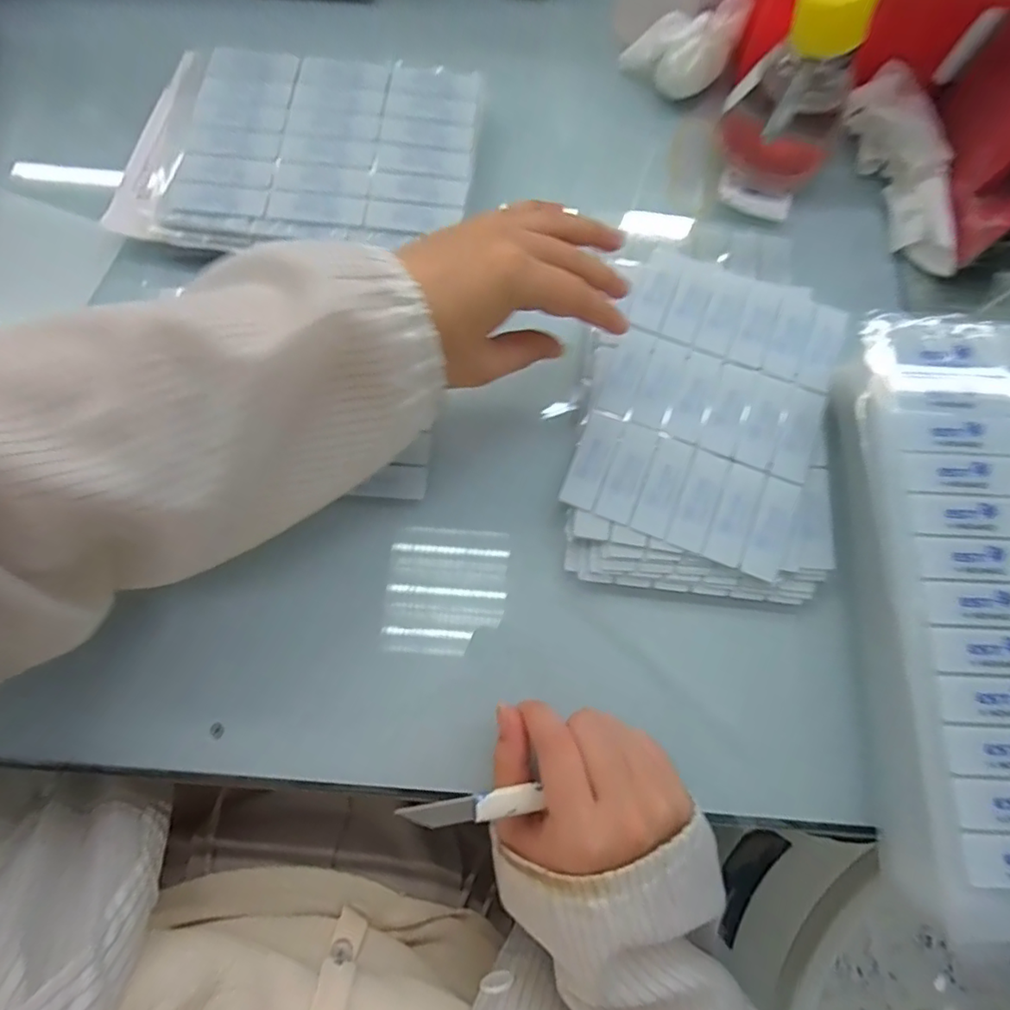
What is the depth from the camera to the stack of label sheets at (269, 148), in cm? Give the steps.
Edges: (134, 148), (472, 178)
Physical span across the line of sight ≈ 22.5 cm
Span in pixels = √((472 - 134)² + (178 - 148)²) = 339 px
Focal length ≈ 550 px
Depth = focal length × physical span / span in pixels = 550 × 22.5 / 339 = 36.5 cm
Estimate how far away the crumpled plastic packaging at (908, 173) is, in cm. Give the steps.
Edges: (878, 70), (953, 275)
Physical span across the line of sight ≈ 15.2 cm
Span in pixels = √((953 - 878)² + (275 - 70)²) = 218 px
Depth = focal length × physical span / span in pixels = 550 × 15.2 / 218 = 38.3 cm
